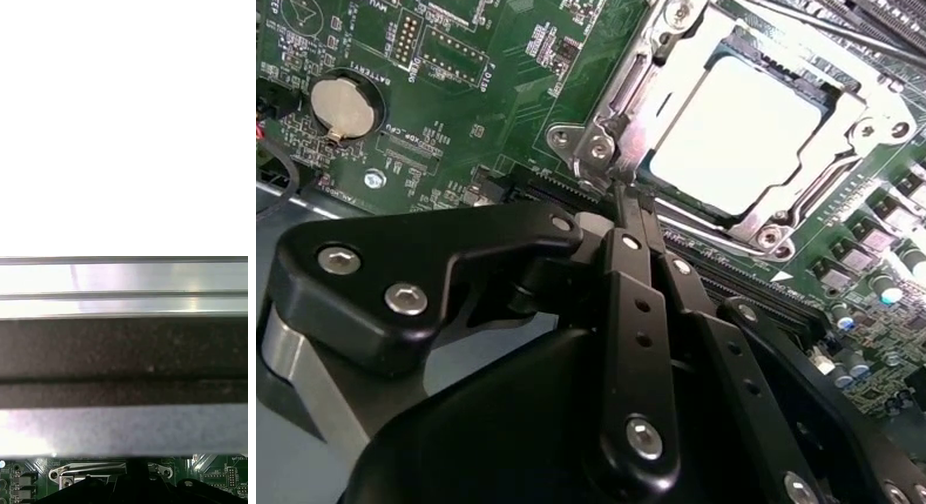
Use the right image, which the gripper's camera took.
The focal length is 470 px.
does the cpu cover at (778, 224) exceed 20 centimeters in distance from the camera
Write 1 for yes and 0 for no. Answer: 0
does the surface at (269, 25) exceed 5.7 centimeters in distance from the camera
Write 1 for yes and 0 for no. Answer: 1
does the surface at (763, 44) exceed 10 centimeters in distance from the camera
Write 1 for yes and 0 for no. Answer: 1
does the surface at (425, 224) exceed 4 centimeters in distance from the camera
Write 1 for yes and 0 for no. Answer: 1
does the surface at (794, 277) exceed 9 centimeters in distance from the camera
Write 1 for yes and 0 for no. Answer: 1
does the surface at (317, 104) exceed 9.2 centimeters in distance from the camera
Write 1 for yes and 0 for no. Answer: 1
